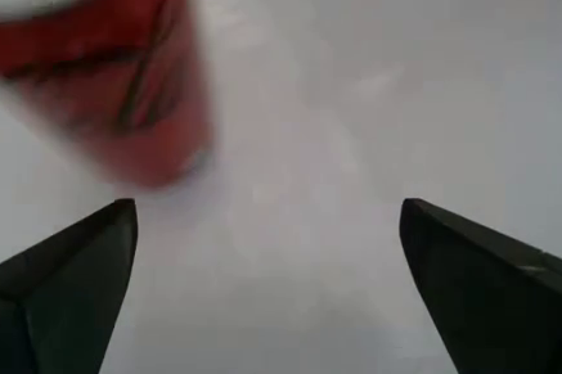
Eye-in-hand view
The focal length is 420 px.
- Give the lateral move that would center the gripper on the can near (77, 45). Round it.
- left 5 cm
